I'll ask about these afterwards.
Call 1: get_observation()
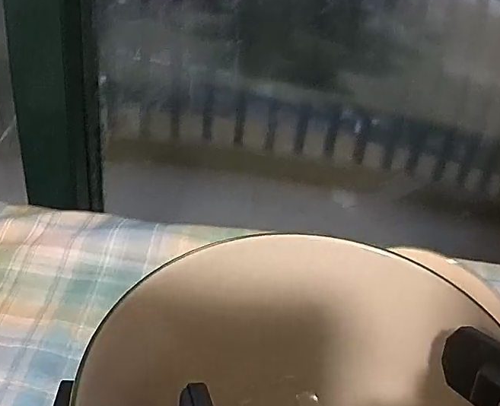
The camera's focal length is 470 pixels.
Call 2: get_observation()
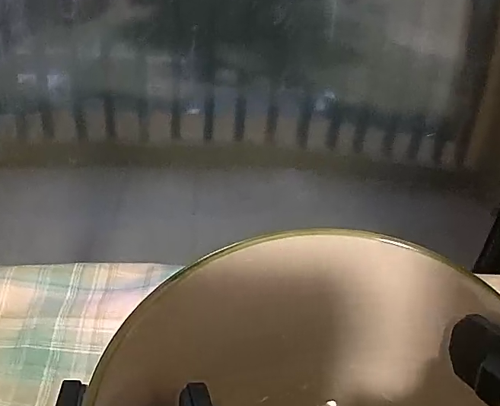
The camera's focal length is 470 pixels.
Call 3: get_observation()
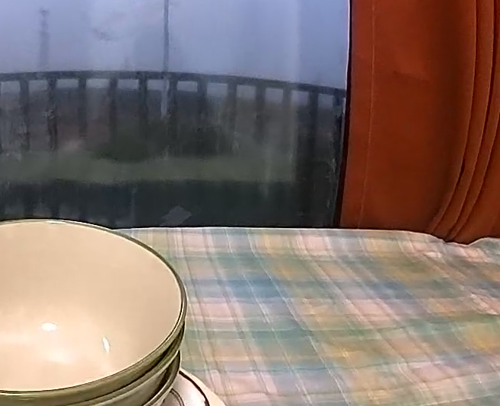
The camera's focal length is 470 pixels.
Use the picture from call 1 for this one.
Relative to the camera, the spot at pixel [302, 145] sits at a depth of 575 mm.
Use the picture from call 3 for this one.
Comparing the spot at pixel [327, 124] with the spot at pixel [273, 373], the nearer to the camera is the spot at pixel [273, 373].
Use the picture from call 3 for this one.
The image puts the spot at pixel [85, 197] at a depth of 813 mm.
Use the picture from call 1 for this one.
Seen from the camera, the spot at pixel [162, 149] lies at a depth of 582 mm.
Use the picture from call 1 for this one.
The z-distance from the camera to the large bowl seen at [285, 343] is 144 mm.
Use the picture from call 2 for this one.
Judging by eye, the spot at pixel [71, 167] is 516 mm from the camera.
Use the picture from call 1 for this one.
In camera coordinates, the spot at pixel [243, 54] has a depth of 514 mm.
